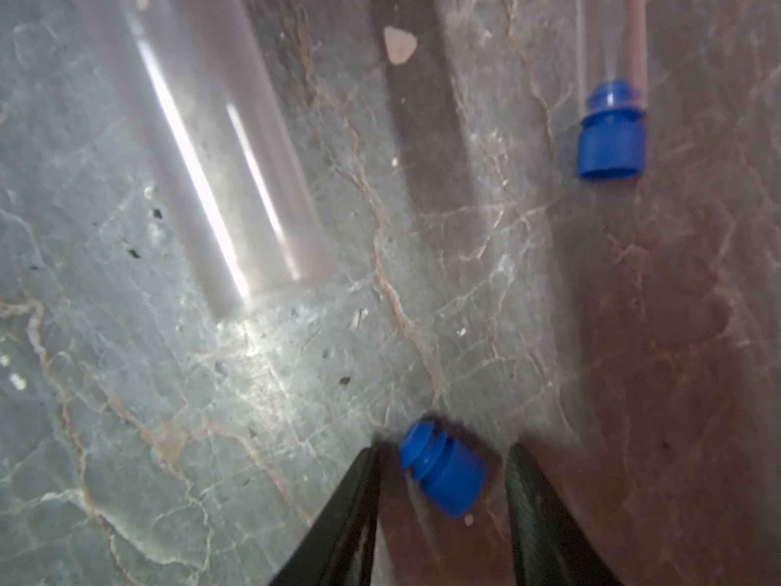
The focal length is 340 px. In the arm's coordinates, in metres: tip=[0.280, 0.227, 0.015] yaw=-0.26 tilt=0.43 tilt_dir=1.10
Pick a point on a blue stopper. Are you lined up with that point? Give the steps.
Blue stopper: pixel (446, 466)
Spot straight below the gripper: (441, 471)
Offset right in the picture ≈ 0.000 m
Offset up in the picture ≈ 0.006 m
Picture right, in the arm's axes = (cos(yaw), sin(yaw)) = (cos(-0.26), sin(-0.26)) = (0.966, -0.257)
Picture up, in the arm's axes = (-sin(yaw), cos(yaw)) = (0.257, 0.966)
Move = offset right × picture right + offset up × picture up = 0.000 × (0.966, -0.257) + 0.006 × (0.257, 0.966) = (0.002, 0.006) m
New position = tip + move = (0.280, 0.227) + (0.002, 0.006) = (0.282, 0.233) m
Length of the move = √(0.002² + 0.006²) = 0.006 m
Lined up (within 0.02 m)? 0.006 < 0.02, so yes
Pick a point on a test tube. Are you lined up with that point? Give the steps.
Test tube: pixel (611, 5)
Spot straight below the gripper: (441, 471)
Offset right in the picture ≈ 0.045 m
Offset up in the picture ≈ 0.119 m
Picture right, in the arm's axes = (cos(yaw), sin(yaw)) = (cos(-0.26), sin(-0.26)) = (0.966, -0.257)
Picture up, in the arm's axes = (-sin(yaw), cos(yaw)) = (0.257, 0.966)
Move = offset right × picture right + offset up × picture up = 0.045 × (0.966, -0.257) + 0.119 × (0.257, 0.966) = (0.074, 0.103) m
New position = tip + move = (0.280, 0.227) + (0.074, 0.103) = (0.354, 0.330) m
Length of the move = √(0.074² + 0.103²) = 0.127 m
Lined up (within 0.02 m)? 0.127 ≥ 0.02, so no
